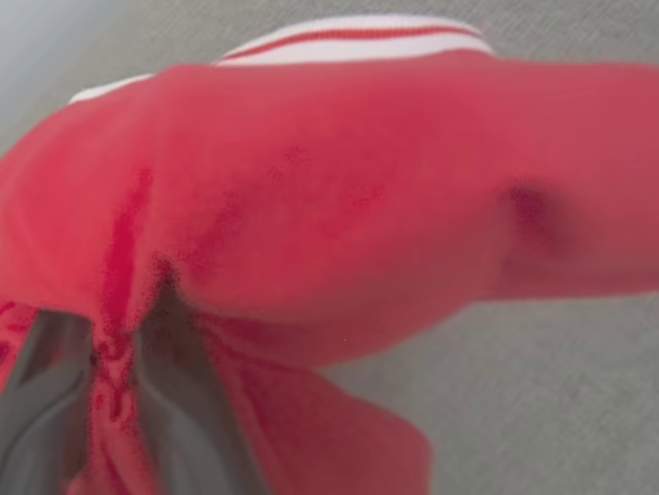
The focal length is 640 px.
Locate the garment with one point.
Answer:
(348, 166)

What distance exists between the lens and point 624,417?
234mm

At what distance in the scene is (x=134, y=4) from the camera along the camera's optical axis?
321 mm

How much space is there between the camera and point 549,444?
0.756 ft

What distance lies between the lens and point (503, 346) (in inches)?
9.48

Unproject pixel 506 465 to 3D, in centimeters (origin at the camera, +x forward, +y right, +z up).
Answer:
(22.8, 5.5, -7.0)

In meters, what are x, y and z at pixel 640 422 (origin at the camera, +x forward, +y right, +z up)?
(0.233, 0.095, -0.055)

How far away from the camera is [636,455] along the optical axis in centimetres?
23.0

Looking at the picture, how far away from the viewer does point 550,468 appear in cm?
22.8

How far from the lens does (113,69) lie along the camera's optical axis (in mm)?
303

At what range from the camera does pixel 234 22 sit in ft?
1.000

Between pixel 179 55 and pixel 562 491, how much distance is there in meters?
0.234
